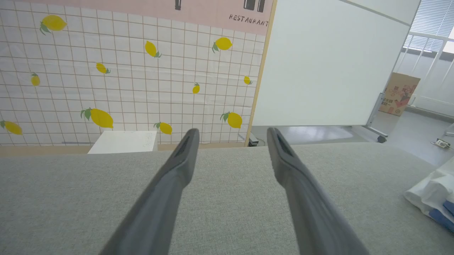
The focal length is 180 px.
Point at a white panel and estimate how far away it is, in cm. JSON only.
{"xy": [326, 64], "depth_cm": 110.9}
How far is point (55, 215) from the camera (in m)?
0.197
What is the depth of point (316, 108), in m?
1.244
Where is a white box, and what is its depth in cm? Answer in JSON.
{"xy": [123, 141], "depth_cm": 71.8}
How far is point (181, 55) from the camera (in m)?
0.706
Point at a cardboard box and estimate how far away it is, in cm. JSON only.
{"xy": [399, 94], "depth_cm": 216.1}
